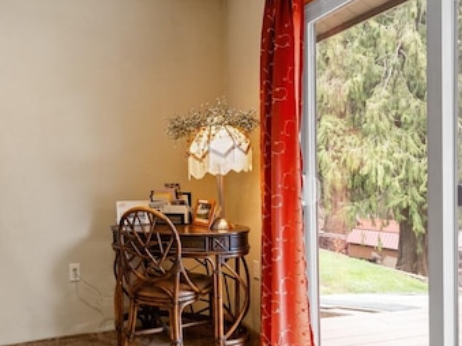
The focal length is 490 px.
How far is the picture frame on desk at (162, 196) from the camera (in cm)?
326.0
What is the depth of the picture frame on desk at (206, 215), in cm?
309.6
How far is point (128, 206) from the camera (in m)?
3.169
